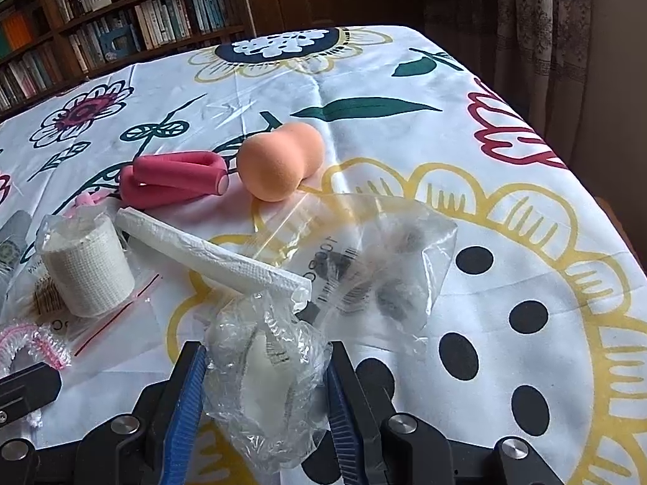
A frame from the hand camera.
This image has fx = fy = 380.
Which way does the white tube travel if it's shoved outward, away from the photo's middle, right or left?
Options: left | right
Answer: left
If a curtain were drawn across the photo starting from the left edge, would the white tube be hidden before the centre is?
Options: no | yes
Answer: yes
